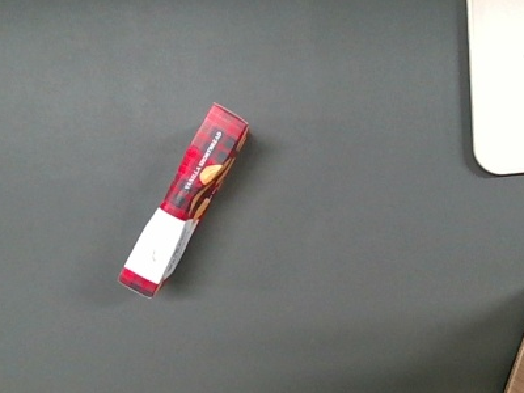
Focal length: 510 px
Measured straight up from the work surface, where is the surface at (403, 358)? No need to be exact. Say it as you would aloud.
zero centimetres
